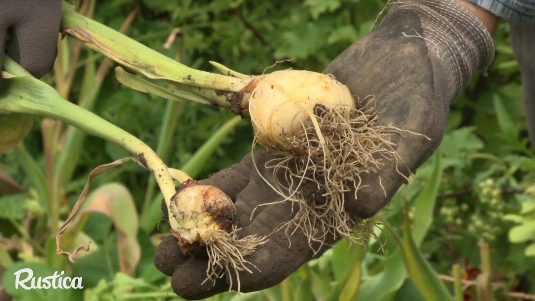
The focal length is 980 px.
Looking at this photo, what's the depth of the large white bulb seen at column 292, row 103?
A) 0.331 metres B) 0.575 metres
B
